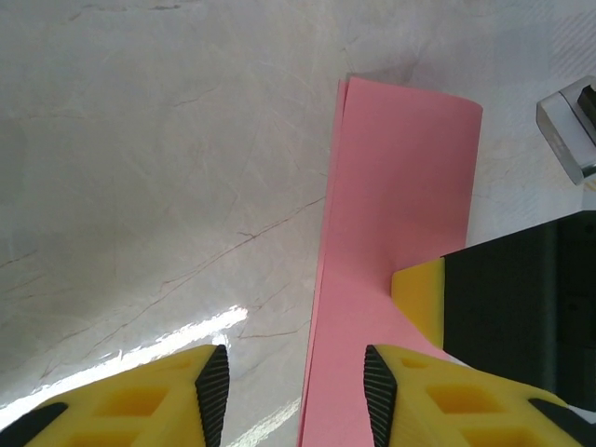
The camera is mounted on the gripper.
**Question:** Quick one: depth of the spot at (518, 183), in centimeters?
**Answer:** 33.3

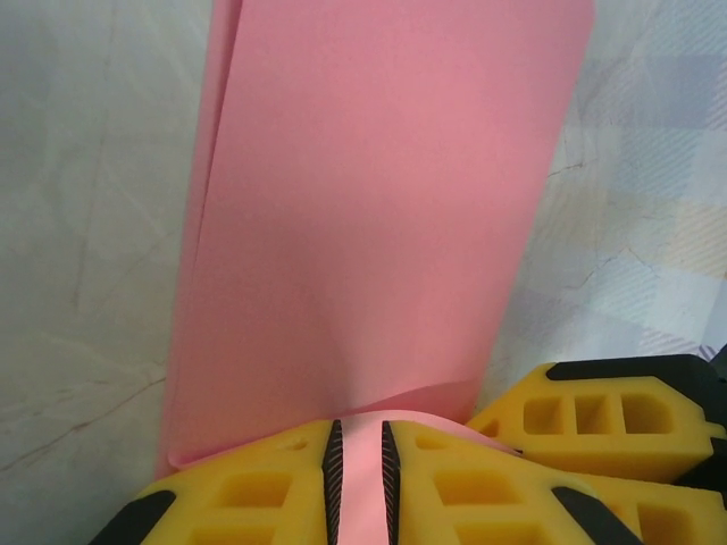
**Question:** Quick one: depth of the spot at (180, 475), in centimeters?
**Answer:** 6.7

